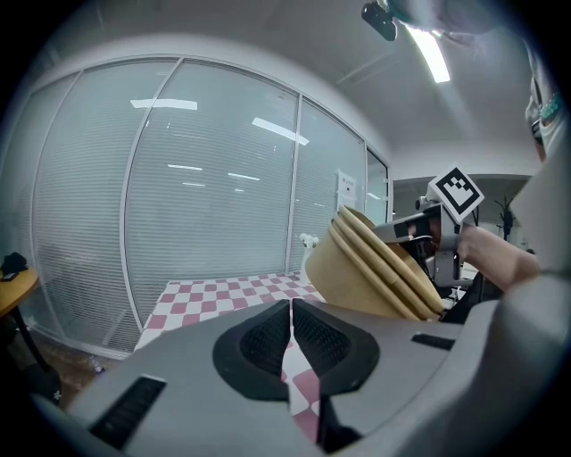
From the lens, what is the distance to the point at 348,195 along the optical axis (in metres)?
1.35

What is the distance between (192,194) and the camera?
67.5cm

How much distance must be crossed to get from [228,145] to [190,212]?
0.48m

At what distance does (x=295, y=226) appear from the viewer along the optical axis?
1051mm

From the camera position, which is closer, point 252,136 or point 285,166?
point 252,136

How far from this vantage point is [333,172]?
1.22 metres

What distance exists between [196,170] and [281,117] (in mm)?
776

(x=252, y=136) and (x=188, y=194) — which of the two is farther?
(x=252, y=136)

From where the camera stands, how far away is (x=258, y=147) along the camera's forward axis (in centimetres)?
84.3

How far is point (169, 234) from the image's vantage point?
2.049ft

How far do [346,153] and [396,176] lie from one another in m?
1.49

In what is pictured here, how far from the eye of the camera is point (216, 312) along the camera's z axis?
0.45 metres

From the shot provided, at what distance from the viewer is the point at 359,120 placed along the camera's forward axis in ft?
4.65

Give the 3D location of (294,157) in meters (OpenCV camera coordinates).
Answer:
(0.061, -0.572, 0.983)

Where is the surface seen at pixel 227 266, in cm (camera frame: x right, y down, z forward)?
(-38.7, 23.5, 80.9)

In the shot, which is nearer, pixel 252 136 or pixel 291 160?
pixel 252 136

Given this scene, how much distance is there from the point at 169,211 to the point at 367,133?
2.41 meters
